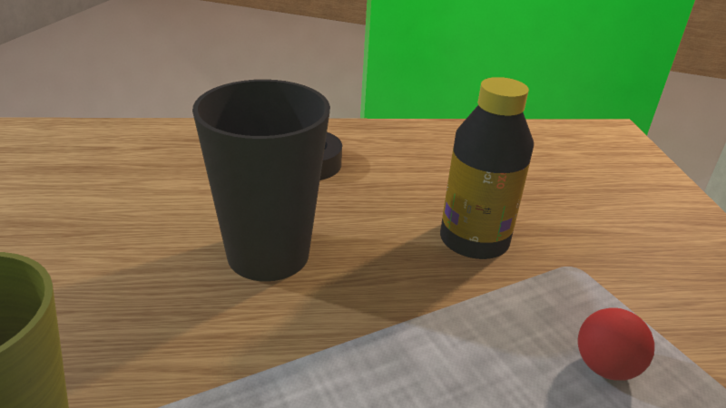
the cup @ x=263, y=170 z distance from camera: 34 centimeters
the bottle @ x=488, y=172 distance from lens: 39 centimeters
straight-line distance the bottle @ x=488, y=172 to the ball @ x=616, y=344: 13 centimeters
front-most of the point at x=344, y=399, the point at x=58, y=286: the point at x=344, y=399
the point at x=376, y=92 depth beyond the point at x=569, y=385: 131 centimeters
